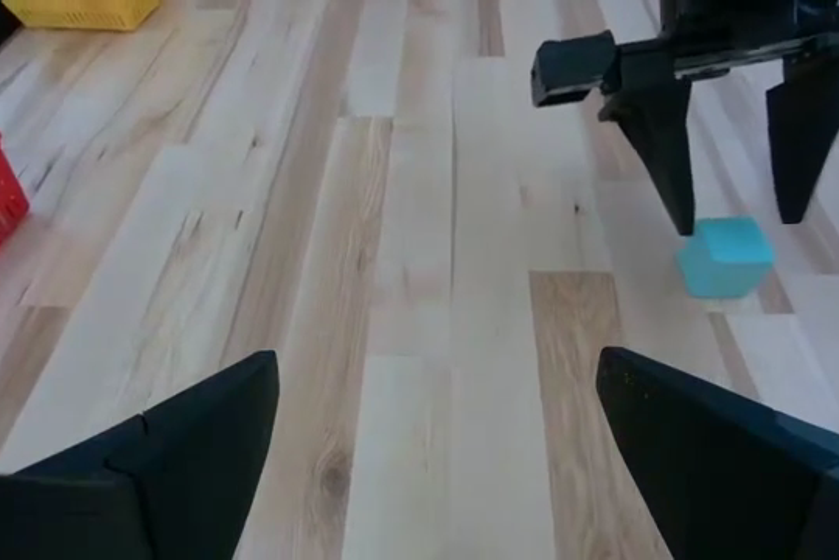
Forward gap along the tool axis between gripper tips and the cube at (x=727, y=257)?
Around 14.2 cm
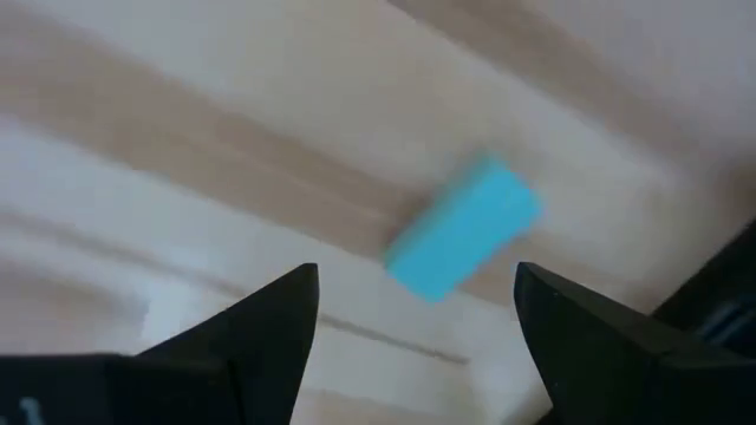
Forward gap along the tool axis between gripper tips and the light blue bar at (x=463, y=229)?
Around 3.1 cm
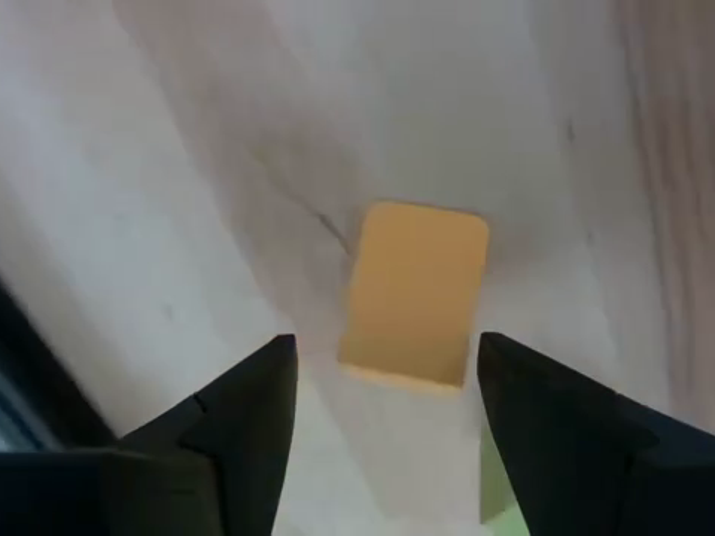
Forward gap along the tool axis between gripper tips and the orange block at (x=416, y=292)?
Around 1.6 cm
